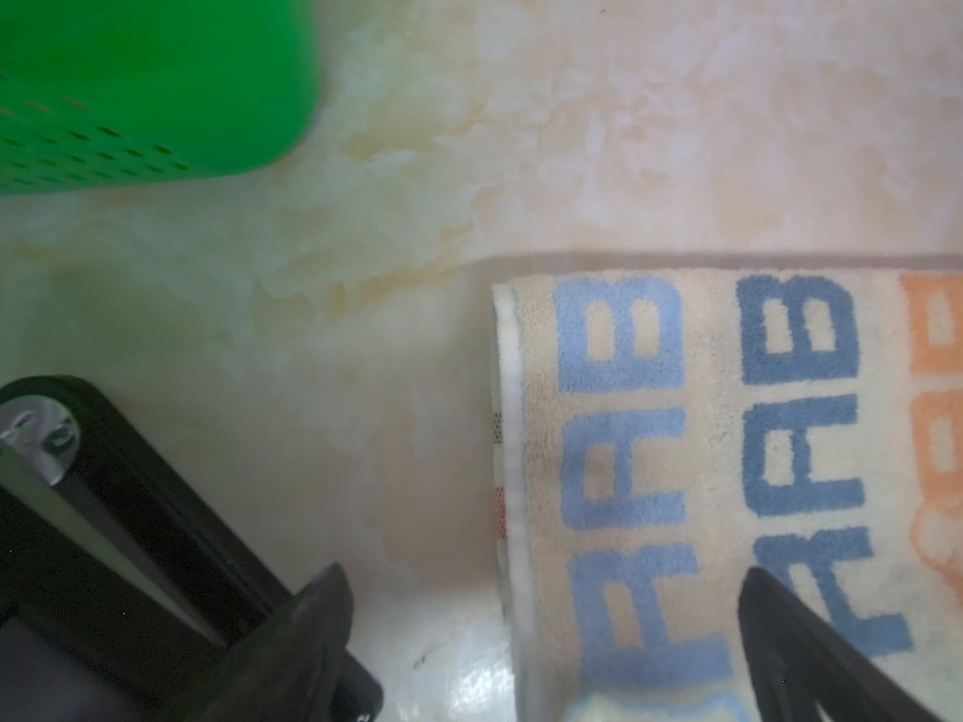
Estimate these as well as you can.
Which side of the green basket seen at column 129, row 91 would you tap to send it away from the middle of the picture, right or left?
(A) left (B) right
B
With the camera turning leftward, would whatever is at the centre of the current view leave the shot earlier or later than the beige towel seen at column 871, row 432?
(A) earlier (B) later
B
